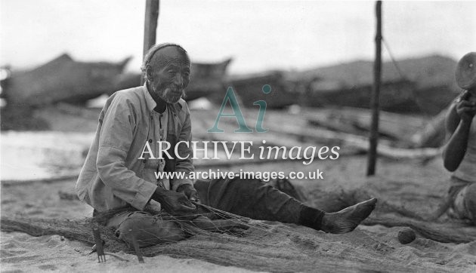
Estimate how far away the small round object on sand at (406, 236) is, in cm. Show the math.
Edges: (397, 236), (416, 236)
Actual span ≈ 12.7 cm
Span in the image = 416 - 397 = 19 px
Focal length ≈ 500 px
Distance = focal length × actual span / span in the image = 500 × 12.7 / 19 = 334.2 cm
